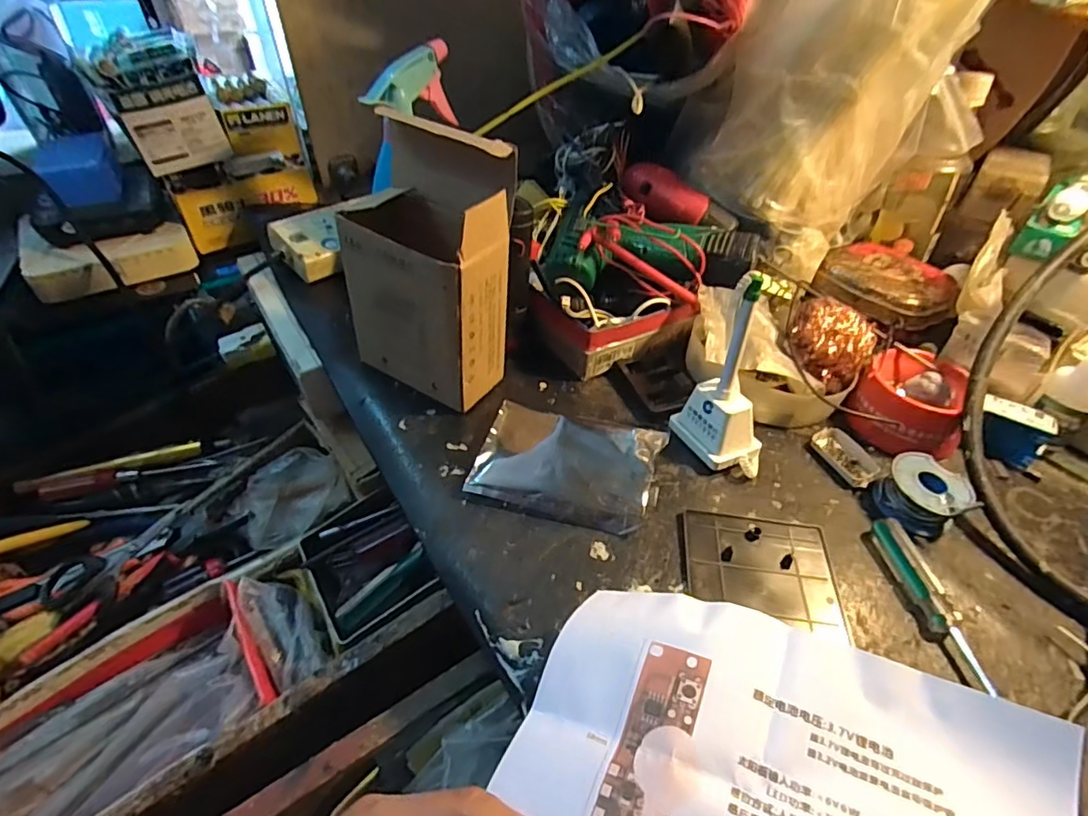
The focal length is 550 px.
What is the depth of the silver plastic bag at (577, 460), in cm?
39.9
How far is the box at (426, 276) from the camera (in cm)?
41.1
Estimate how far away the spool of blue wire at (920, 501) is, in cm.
39.0
